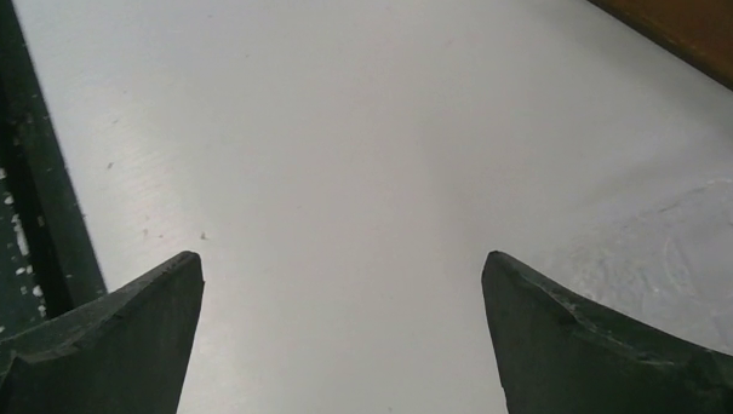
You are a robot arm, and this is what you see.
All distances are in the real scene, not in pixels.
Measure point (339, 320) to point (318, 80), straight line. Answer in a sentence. A straight line from point (339, 320) to point (318, 80) would be 14.9 centimeters long.
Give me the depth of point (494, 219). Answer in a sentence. From the viewpoint of this photo, point (494, 219) is 31.7 centimeters away.
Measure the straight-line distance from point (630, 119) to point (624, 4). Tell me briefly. distance from point (630, 119) to point (624, 4) is roughly 6.7 centimeters
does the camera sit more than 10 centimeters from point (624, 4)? Yes.
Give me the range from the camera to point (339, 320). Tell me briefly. Point (339, 320) is at a depth of 31.4 centimeters.
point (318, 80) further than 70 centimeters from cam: No.
